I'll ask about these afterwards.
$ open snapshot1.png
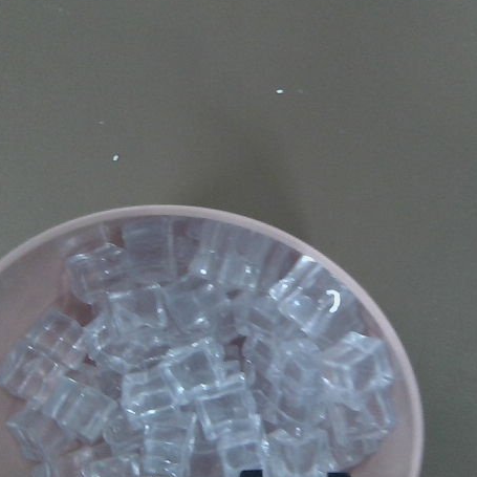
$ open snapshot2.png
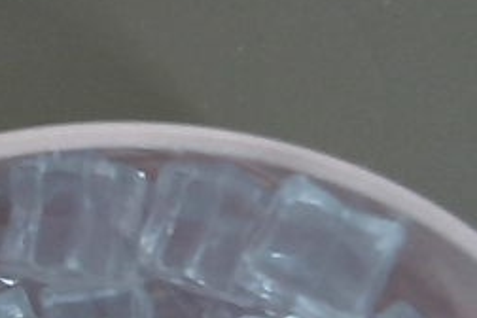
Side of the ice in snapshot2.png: right.
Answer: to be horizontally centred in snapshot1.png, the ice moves right.
